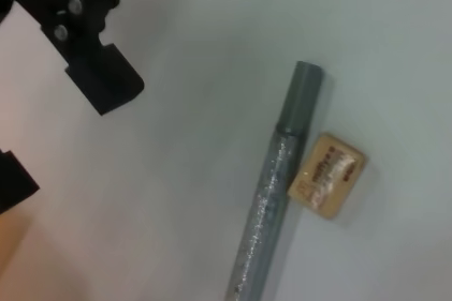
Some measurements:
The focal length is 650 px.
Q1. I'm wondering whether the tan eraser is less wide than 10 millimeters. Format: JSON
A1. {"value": false}

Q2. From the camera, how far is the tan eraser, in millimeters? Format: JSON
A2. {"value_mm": 284}

